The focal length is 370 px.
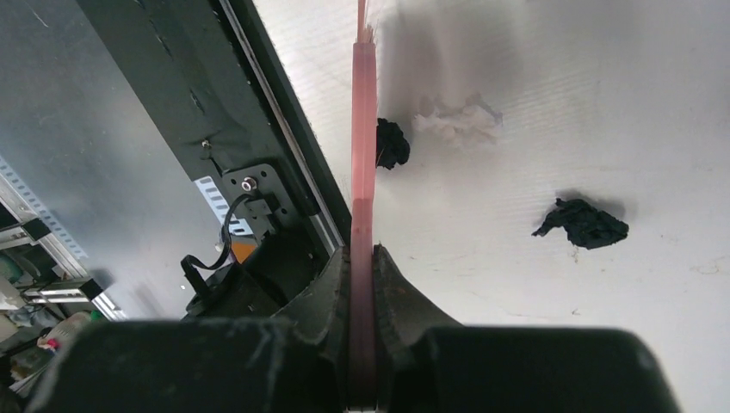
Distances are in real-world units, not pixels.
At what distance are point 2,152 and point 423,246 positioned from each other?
1.881 ft

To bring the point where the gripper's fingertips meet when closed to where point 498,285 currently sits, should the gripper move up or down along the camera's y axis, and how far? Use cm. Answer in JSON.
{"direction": "down", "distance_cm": 4.5}

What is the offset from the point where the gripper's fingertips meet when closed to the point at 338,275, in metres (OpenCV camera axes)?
(-0.006, 0.001, -0.044)

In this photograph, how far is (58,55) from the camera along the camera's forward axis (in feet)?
1.162

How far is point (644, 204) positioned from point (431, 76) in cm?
15.8

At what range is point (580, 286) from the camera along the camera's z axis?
282 millimetres

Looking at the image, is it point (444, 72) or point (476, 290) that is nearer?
point (444, 72)

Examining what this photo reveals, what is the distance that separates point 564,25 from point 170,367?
0.237 metres

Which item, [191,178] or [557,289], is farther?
[191,178]

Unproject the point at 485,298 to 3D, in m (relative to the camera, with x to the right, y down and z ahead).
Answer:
(0.104, 0.077, 0.323)

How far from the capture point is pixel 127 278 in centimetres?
55.4

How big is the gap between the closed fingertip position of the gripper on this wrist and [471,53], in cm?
14.9

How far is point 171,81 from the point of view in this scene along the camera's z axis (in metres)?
0.319

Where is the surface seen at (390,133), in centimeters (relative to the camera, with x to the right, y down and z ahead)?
(1.7, -5.3, 26.2)

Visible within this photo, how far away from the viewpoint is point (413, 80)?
9.63 inches

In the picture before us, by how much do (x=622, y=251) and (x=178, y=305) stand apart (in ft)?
1.785

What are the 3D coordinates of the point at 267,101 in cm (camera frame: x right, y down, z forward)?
(-8.1, -8.8, 30.4)

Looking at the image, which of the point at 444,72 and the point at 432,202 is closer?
the point at 444,72

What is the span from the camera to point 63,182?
477 millimetres

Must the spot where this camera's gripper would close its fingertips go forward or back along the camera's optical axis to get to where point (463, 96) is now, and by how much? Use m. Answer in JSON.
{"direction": "forward", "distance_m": 0.089}

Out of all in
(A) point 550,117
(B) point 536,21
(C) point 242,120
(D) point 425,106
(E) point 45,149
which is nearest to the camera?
(B) point 536,21

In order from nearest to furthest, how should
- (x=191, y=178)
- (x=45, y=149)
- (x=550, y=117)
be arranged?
(x=550, y=117)
(x=191, y=178)
(x=45, y=149)

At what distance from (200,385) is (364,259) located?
0.086m

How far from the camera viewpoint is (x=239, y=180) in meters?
0.352

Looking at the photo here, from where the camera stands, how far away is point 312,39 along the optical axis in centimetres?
25.4

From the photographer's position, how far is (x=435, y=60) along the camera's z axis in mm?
233
